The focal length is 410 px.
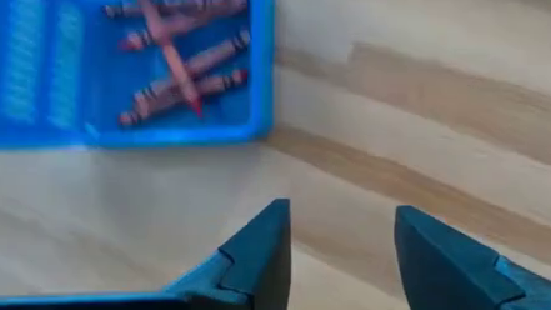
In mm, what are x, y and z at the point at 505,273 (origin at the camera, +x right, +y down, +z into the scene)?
(39, 20, 66)

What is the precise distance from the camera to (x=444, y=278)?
75 mm

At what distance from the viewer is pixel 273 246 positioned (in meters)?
0.078

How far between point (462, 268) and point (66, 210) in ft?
0.832

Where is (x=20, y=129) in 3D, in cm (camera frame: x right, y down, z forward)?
(-13.5, -1.4, 22.9)

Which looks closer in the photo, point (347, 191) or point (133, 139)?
point (133, 139)

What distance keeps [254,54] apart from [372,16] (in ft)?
0.270

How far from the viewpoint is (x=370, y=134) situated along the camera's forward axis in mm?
209

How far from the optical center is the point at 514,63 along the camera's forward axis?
190 millimetres

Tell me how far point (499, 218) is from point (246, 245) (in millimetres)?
156

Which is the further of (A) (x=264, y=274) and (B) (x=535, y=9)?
(B) (x=535, y=9)

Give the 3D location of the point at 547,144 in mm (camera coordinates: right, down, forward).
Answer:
(130, -5, 181)

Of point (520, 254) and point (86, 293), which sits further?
point (86, 293)

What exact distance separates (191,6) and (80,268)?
6.69 inches

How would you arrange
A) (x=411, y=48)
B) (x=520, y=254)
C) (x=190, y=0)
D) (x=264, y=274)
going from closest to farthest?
1. (x=264, y=274)
2. (x=520, y=254)
3. (x=411, y=48)
4. (x=190, y=0)

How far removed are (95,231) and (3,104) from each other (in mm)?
86

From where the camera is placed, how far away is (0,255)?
27.5cm

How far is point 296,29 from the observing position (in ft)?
0.753

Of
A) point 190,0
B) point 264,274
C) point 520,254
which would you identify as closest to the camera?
point 264,274

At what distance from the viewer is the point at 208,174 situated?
23.6cm

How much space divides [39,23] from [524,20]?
0.866 feet

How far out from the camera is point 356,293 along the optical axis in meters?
0.202

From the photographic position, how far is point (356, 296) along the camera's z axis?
0.202m
